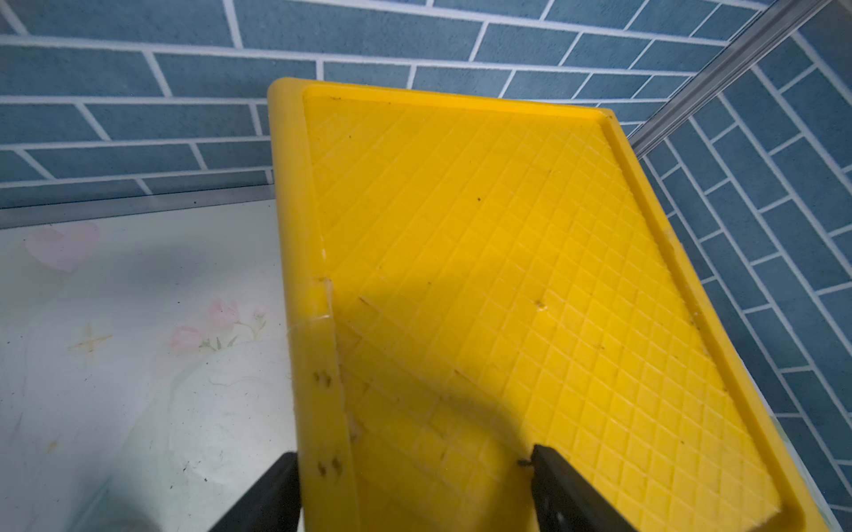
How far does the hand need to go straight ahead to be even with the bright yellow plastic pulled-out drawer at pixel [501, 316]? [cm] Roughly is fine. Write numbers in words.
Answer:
three centimetres
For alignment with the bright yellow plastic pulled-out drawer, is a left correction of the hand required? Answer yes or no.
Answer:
no
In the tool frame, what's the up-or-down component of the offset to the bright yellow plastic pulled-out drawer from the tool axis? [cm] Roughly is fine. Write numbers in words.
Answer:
up three centimetres
